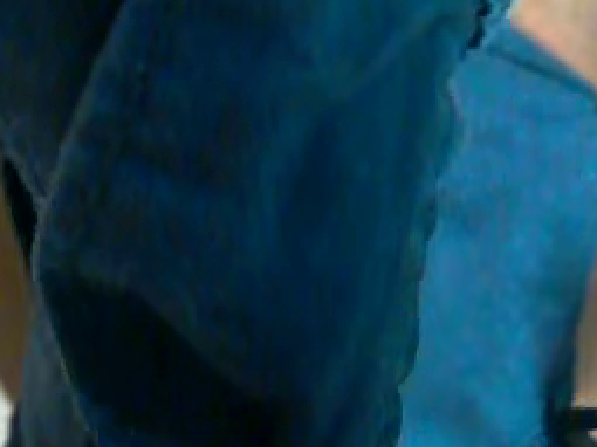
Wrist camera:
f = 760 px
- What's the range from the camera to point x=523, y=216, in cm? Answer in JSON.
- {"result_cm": 41.0}
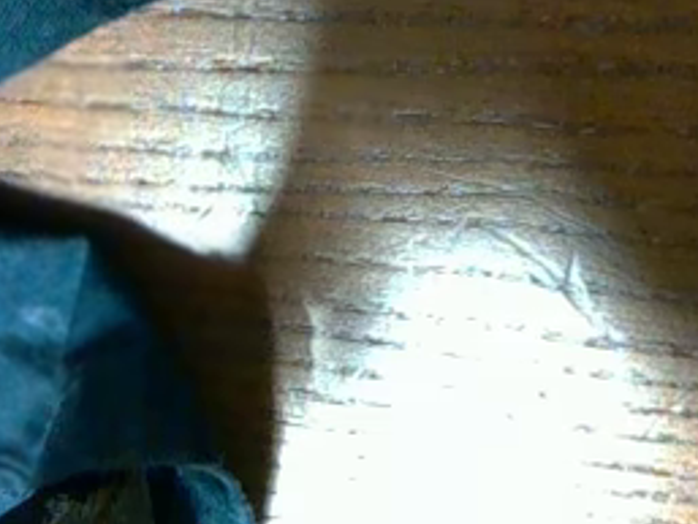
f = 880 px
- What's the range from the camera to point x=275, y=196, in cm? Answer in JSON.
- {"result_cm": 9.3}
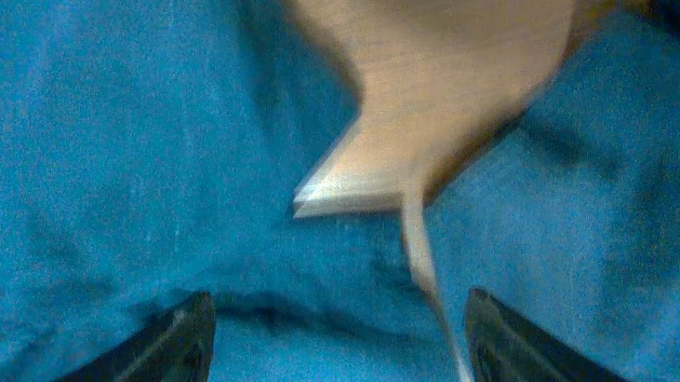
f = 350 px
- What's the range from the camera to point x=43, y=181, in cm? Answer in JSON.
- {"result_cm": 21.6}
